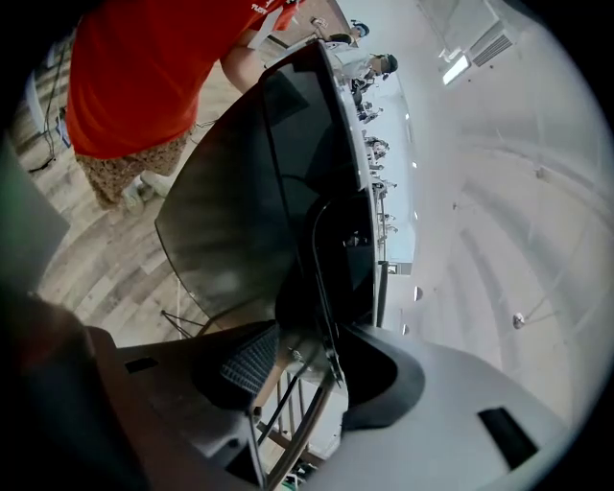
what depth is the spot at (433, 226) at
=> Along the camera's viewing axis, the spot at (433, 226) is 141.2 in out.
